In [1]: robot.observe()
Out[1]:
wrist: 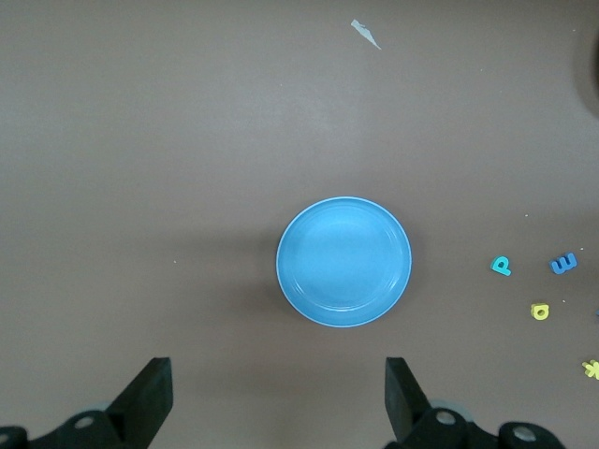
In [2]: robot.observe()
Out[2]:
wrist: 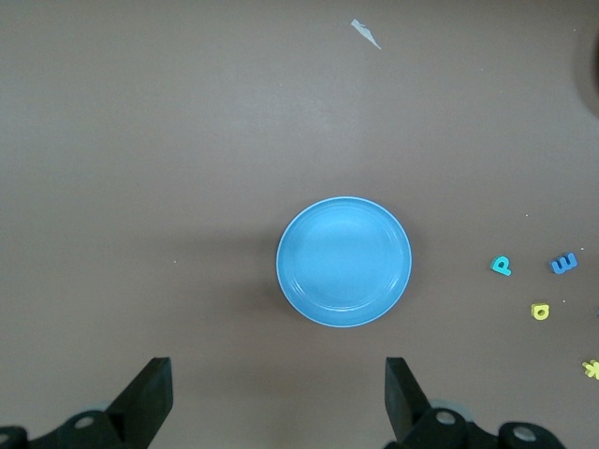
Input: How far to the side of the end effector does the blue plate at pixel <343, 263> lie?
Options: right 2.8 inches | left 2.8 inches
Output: right 2.8 inches
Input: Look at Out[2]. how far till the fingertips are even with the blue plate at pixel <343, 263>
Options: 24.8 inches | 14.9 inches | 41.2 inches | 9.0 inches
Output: 14.9 inches
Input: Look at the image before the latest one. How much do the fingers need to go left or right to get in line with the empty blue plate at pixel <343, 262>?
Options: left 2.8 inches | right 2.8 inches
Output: right 2.8 inches
